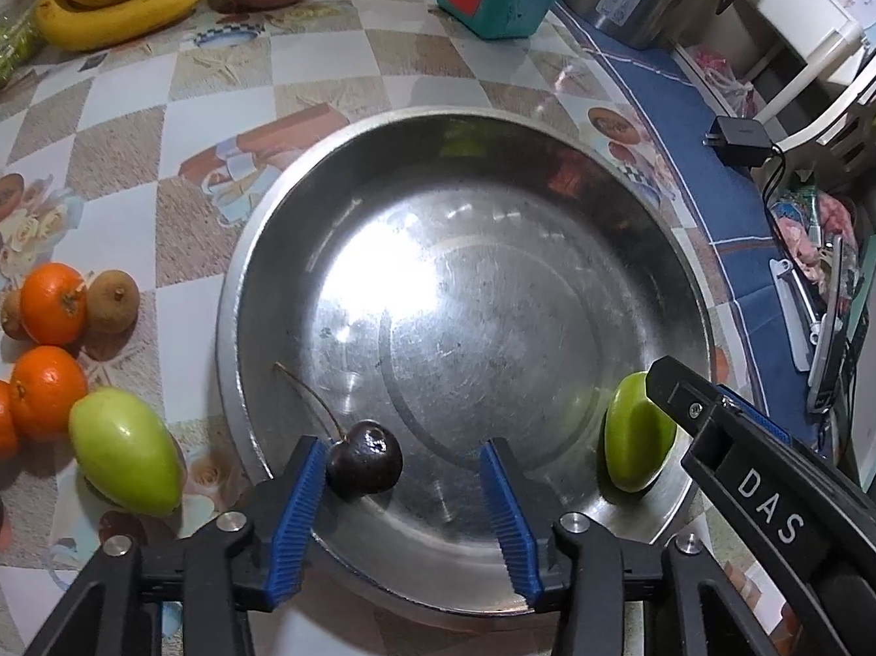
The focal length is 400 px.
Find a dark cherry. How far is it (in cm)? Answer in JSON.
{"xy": [363, 457], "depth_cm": 13.8}
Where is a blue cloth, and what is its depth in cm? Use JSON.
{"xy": [672, 102], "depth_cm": 29.5}
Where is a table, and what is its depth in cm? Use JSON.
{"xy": [130, 193], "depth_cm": 16.4}
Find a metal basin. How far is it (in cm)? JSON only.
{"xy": [685, 298], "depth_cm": 17.9}
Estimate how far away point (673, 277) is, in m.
0.183
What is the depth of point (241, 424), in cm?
12.0
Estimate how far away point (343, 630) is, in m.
0.133
